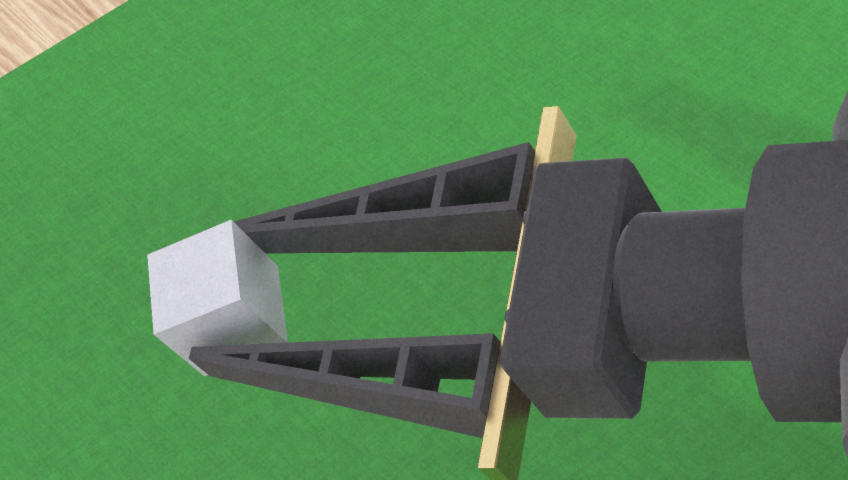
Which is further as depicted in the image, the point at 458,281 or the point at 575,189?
the point at 458,281

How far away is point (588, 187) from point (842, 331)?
9.7 centimetres

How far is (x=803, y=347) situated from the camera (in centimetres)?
43.4

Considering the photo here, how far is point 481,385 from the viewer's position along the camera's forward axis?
48.3 centimetres

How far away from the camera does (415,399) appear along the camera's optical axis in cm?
49.3

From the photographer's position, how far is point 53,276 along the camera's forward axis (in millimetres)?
834

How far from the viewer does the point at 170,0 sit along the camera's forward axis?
97.0cm

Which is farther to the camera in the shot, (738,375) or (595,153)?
(595,153)

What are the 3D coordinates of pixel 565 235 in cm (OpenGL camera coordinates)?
(4.2, 0.1, -48.8)

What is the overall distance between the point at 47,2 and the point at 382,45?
5.268ft

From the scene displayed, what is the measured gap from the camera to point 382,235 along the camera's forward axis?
0.542m

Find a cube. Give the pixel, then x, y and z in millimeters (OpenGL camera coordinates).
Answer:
(215, 292), at (-69, -17, -540)

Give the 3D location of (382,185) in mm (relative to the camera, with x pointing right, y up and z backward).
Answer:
(-14, 18, -541)

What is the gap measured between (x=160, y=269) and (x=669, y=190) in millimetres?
339

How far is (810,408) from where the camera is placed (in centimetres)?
45.1

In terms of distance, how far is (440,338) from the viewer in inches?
19.62

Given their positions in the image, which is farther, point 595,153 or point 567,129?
point 595,153

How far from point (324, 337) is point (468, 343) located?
299mm
